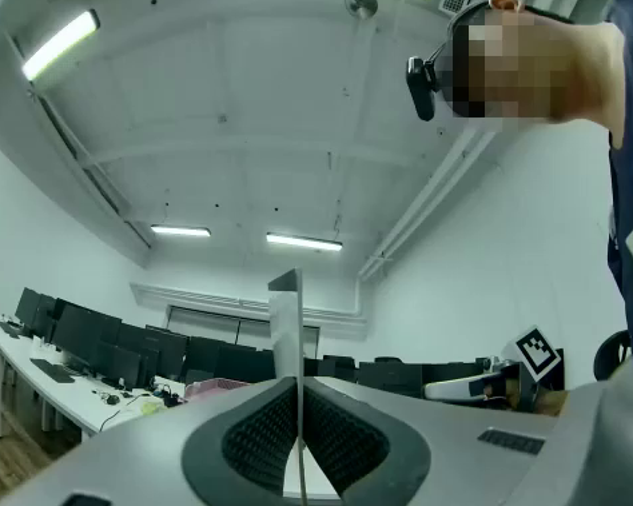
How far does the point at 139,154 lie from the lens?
6.676 ft

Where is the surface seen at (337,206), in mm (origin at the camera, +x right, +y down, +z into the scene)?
(325, -731, 3164)

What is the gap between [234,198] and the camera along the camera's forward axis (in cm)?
307.0

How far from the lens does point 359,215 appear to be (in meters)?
3.304

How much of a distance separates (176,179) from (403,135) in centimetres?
314.6

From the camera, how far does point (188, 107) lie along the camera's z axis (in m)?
1.784

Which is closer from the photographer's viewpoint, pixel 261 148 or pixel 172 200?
pixel 261 148

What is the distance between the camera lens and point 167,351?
3.760ft

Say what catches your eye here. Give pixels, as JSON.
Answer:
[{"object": "notebook", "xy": [286, 327]}]

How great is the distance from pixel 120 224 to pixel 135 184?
99.8 centimetres

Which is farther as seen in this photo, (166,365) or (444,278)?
(444,278)

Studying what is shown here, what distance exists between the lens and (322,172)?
2625 mm

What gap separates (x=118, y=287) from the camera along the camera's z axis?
2.787m

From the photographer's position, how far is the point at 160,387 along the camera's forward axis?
96.3cm

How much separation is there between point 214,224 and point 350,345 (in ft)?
11.834

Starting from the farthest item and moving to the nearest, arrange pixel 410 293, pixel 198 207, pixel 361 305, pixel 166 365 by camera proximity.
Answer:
1. pixel 361 305
2. pixel 198 207
3. pixel 410 293
4. pixel 166 365

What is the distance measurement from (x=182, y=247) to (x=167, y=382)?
354.7 centimetres

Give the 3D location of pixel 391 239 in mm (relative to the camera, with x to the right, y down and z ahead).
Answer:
(1026, -194, 2721)
